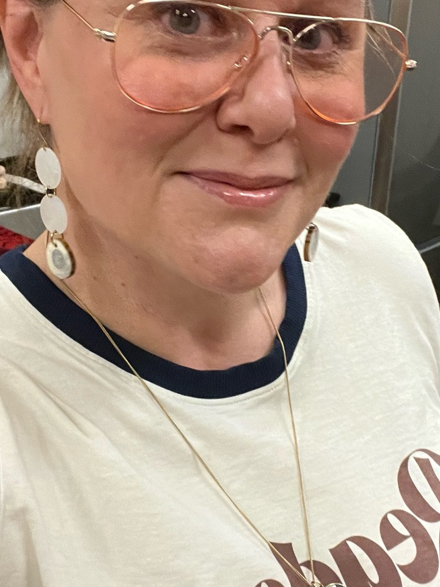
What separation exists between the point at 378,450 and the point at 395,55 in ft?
1.21

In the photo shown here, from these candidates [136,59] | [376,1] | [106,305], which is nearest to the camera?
[136,59]

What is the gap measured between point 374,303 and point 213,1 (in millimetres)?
401

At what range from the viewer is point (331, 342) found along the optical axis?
799 millimetres

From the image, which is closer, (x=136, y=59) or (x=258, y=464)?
(x=136, y=59)

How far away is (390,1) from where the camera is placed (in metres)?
2.58

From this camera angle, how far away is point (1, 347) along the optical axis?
0.60 m

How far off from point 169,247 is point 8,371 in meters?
0.15

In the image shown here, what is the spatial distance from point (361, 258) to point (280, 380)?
234 millimetres

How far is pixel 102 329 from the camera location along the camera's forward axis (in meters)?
0.64

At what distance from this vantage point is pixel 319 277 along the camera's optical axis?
2.79 ft

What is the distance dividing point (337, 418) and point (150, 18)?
1.27 feet

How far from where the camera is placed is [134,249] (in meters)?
0.63

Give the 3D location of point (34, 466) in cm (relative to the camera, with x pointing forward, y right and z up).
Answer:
(57, -13, -12)

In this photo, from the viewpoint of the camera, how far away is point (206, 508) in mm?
623

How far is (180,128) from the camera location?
0.57m

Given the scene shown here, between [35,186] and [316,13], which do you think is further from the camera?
[35,186]

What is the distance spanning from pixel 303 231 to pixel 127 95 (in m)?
0.26

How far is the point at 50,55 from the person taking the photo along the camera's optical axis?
615 mm

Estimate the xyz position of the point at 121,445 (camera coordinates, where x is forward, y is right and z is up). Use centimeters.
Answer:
(61, -7, -11)

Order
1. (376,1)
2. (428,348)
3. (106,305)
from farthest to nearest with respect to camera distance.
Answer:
1. (376,1)
2. (428,348)
3. (106,305)

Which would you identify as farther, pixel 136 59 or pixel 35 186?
pixel 35 186

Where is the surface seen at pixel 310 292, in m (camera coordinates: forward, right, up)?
(0.82, 0.09, 0.00)
